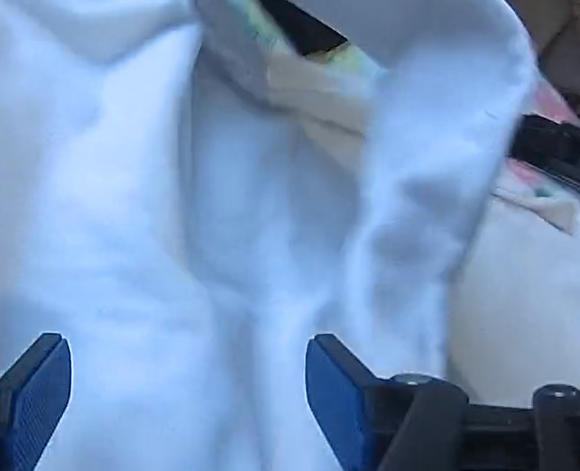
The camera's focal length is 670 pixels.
If you measured straight from the spot at pixel (428, 429) to the spot at pixel (142, 399) with a ruler, what would you get? Roughly is fine. Tell me briefly.

~4 inches

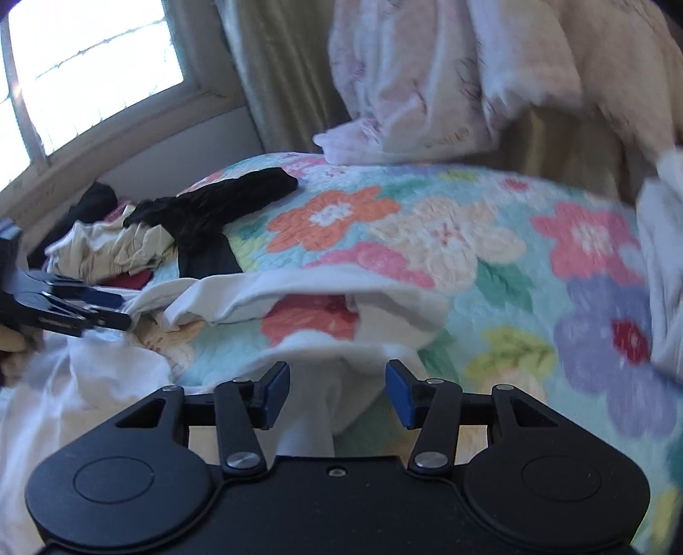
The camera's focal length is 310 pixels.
If you measured straight from the spot at pixel (287, 71) to the spot at pixel (490, 242) with a ruler, what would you get? Roughly is fine. Tell me briefly.

~41 inches

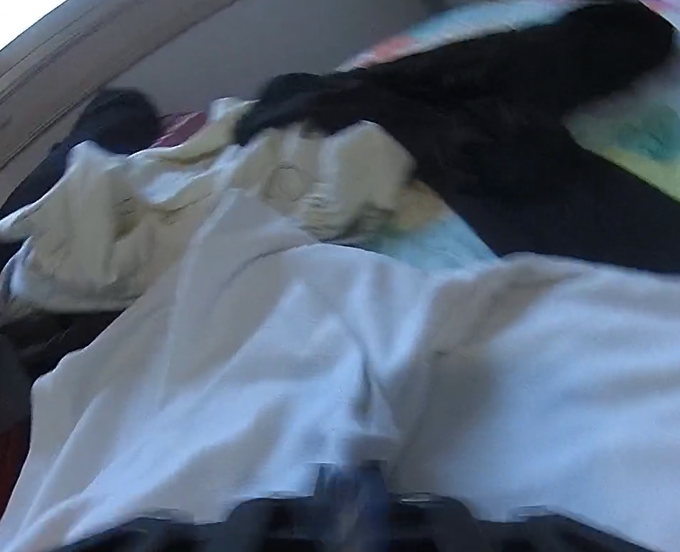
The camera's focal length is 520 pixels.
If you measured straight from the spot at pixel (634, 481) to the spot at pixel (307, 46) with a ruler, what would you get? Roughly is fine. Tell me briefly.

~39 inches

